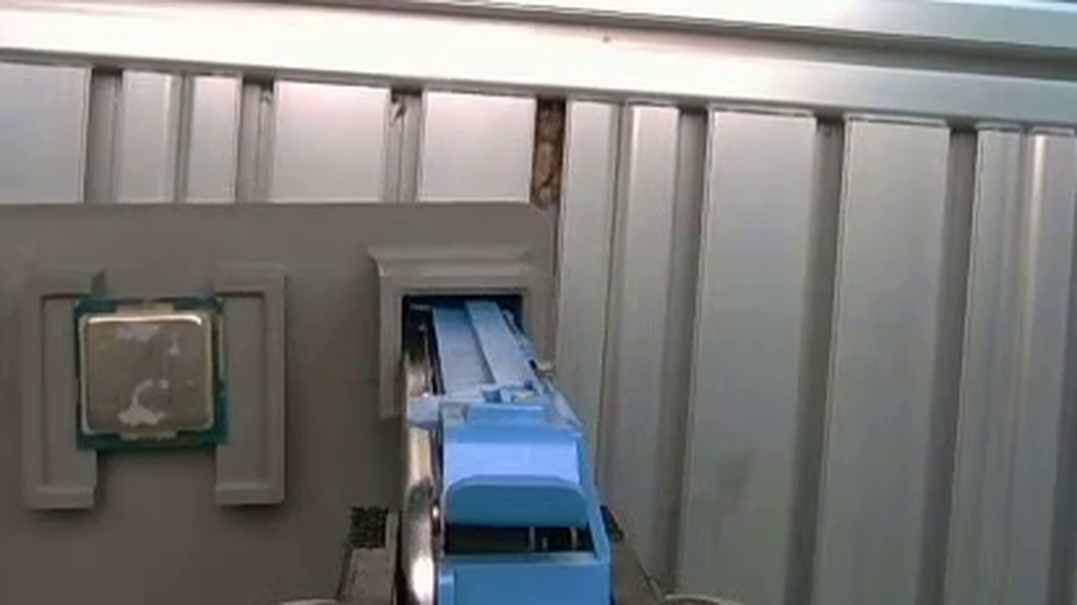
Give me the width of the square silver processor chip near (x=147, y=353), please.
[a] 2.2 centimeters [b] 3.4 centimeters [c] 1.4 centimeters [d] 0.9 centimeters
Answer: b
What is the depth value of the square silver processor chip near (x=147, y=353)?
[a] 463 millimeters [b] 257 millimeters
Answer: b
